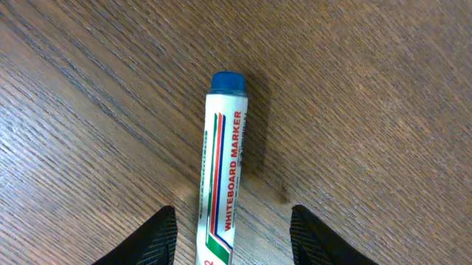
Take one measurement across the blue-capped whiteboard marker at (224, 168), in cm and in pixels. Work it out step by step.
Physical size ≈ 1.5 cm
Opposite edges: (201, 167), (240, 170)
Size in the image = √((240 − 201)² + (170 − 167)²) = 39 px
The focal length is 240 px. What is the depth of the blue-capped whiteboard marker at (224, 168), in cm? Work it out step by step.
Distance = focal length × physical size ÷ size in the image = 240 × 1.5 ÷ 39 = 9.2 cm
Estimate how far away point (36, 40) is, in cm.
9.3
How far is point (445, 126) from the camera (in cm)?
11.4
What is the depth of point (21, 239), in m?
0.096
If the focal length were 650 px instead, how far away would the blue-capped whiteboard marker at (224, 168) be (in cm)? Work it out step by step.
Distance = focal length × physical size ÷ size in the image = 650 × 1.5 ÷ 39 = 25.0 cm
